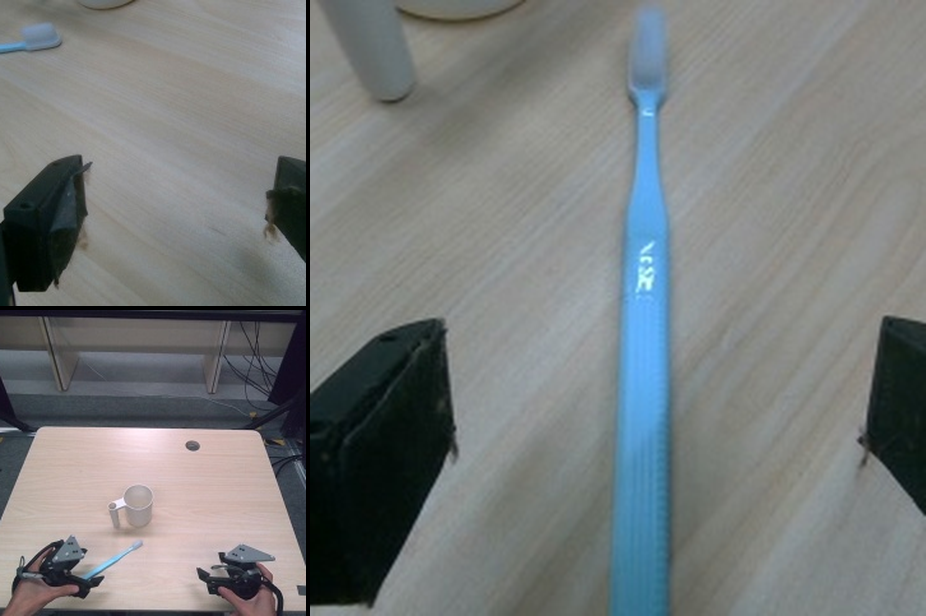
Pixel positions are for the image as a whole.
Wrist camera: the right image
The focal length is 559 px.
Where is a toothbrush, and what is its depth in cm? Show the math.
Pixel: (642, 334)
Edges: (620, 310), (666, 311)
Size in pixels = sqrt((666 - 620)^2 + (311 - 310)^2) = 46 px
Actual size: about 1.2 cm
Depth = focal length * actual size / size in pixels = 559 * 1.2 / 46 = 14.6 cm
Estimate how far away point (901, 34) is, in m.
0.20
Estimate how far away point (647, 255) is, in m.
0.15
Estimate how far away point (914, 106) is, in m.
0.18
